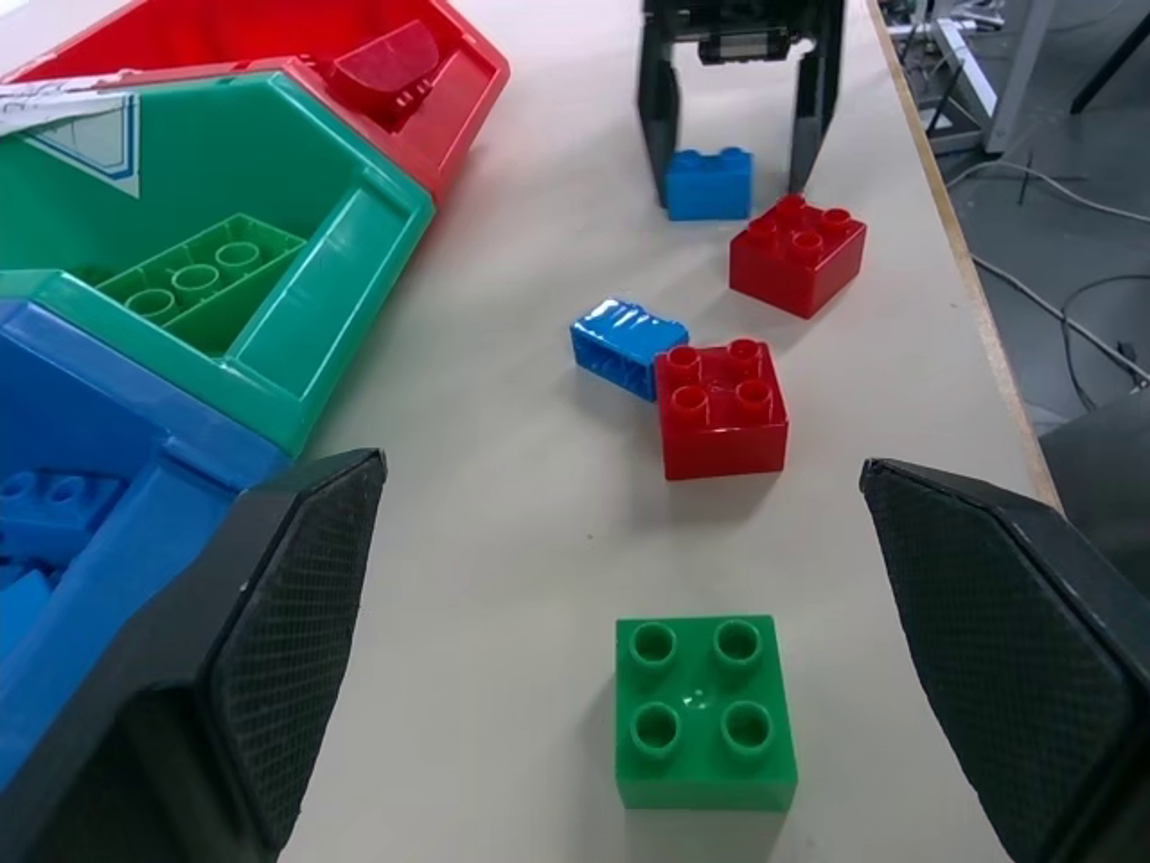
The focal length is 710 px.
[INFO] the green brick at (x=705, y=741) width estimate: 1.2 inches
[INFO] nearer the camera, the green brick at (x=705, y=741) or the small red studded plastic brick at (x=725, y=423): The green brick
[INFO] gripper opening for the small red studded plastic brick at (x=725, y=423): 1.2 inches
